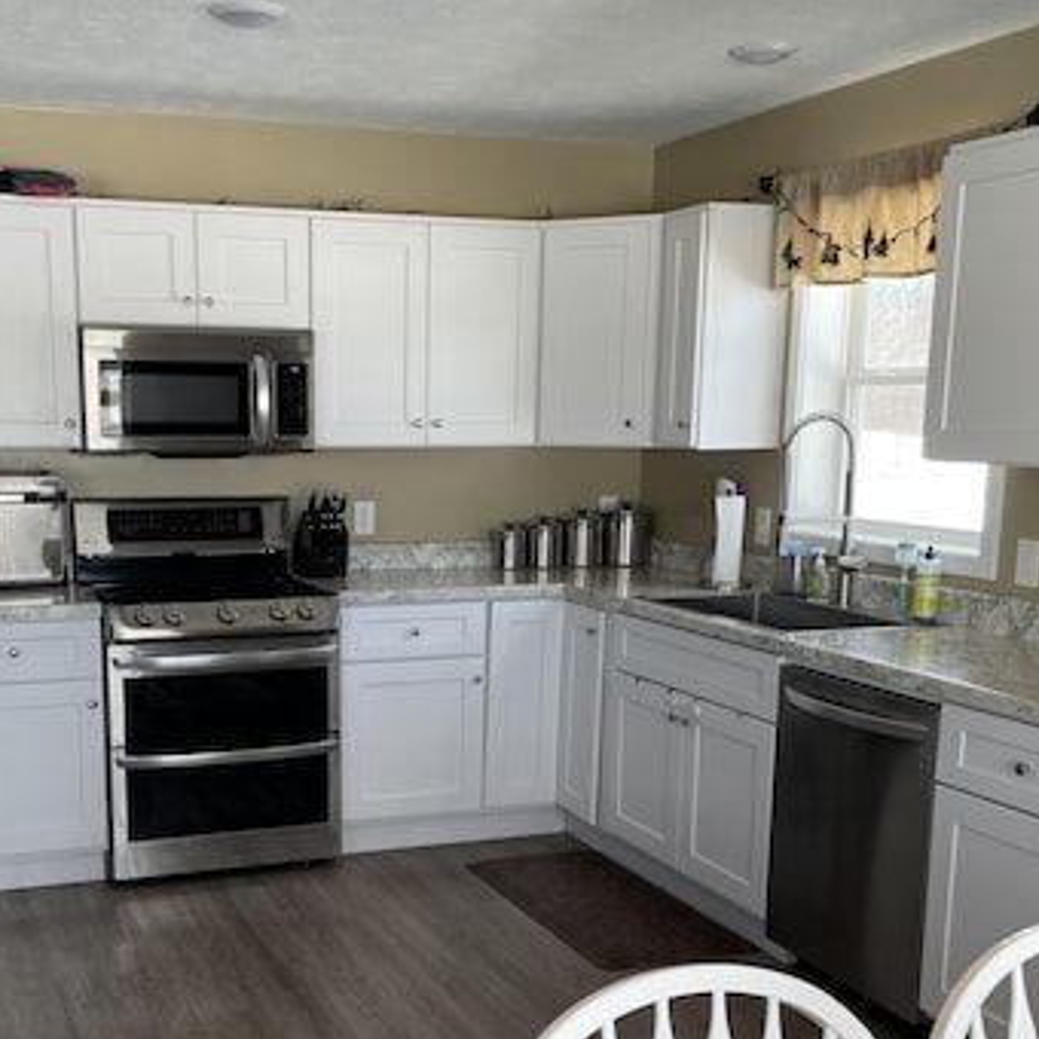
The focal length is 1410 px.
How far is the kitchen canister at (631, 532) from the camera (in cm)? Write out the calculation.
Endpoints: (627, 503), (627, 569)
Real size ≈ 25.6 cm
Apparent size = 569 − 503 = 66 px
Distance = focal length × real size / apparent size = 1410 × 25.6 / 66 = 546.9 cm
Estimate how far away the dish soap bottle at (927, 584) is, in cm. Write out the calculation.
Endpoints: (927, 544), (923, 625)
Real size ≈ 22.5 cm
Apparent size = √((927 − 923)² + (625 − 544)²) = 81 px
Distance = focal length × real size / apparent size = 1410 × 22.5 / 81 = 391.7 cm
